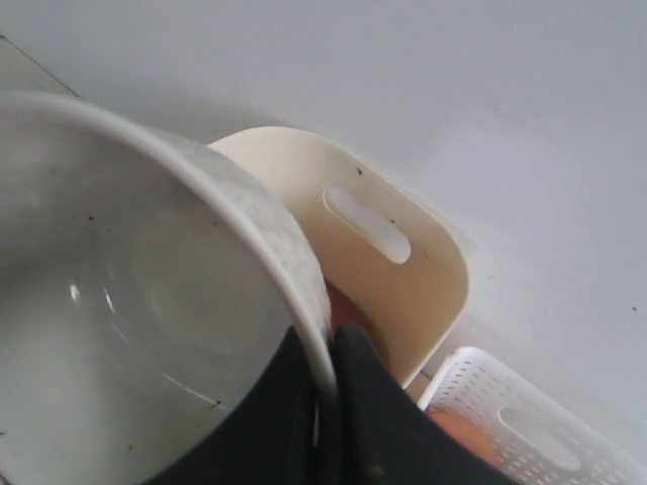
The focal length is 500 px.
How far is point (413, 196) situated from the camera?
31.0 centimetres

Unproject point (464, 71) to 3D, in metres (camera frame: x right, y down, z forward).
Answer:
(0.070, -0.074, 0.246)

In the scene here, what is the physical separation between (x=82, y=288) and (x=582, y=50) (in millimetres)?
211

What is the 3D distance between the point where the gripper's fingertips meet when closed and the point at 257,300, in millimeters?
38

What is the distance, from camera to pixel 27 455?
0.139 meters

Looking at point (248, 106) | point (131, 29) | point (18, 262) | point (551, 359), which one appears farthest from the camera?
point (131, 29)

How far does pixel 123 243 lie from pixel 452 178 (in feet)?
0.624

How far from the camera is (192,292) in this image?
15.7cm

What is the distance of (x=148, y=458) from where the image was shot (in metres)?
0.149

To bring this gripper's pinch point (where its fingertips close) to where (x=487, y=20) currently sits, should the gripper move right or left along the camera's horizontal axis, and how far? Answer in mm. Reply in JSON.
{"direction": "right", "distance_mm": 73}

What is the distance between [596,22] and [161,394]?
21.2cm

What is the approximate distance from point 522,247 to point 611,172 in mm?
66

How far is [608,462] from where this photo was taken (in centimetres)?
28.8

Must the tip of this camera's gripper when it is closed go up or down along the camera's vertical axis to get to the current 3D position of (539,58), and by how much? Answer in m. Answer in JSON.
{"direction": "up", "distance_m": 0.106}

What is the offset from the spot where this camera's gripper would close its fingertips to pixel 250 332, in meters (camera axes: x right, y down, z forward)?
(-0.023, 0.000, 0.033)

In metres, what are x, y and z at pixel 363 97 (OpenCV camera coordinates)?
(0.025, -0.074, 0.294)

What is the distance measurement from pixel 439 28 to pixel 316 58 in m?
0.084

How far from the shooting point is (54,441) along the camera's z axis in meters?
0.144

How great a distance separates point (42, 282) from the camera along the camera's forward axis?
0.150m

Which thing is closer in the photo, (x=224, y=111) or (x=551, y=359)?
(x=551, y=359)

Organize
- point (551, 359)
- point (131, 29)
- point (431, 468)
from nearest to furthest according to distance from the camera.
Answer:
point (431, 468) → point (551, 359) → point (131, 29)

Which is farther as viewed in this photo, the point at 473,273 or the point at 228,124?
the point at 228,124

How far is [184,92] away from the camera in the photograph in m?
0.406

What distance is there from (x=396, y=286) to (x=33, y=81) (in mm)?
452

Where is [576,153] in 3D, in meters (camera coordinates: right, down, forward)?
(0.118, -0.032, 0.232)

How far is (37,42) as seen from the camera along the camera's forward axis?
52.4 cm

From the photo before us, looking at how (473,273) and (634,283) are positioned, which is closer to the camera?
(634,283)
